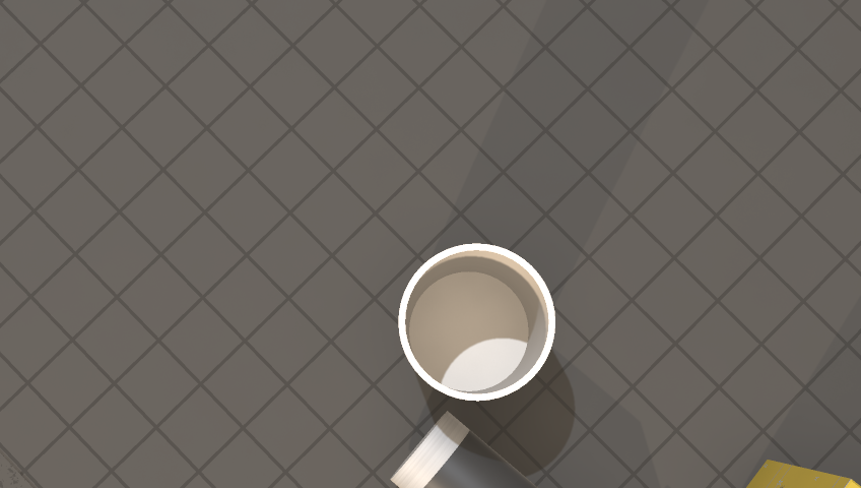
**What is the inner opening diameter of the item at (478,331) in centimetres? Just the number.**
6.4

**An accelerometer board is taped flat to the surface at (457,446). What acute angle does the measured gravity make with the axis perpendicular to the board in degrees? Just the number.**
34

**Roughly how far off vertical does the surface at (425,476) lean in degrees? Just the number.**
67

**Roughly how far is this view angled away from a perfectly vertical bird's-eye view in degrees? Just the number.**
6

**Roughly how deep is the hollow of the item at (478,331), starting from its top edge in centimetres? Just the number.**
11.4

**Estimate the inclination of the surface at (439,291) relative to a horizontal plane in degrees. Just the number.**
0

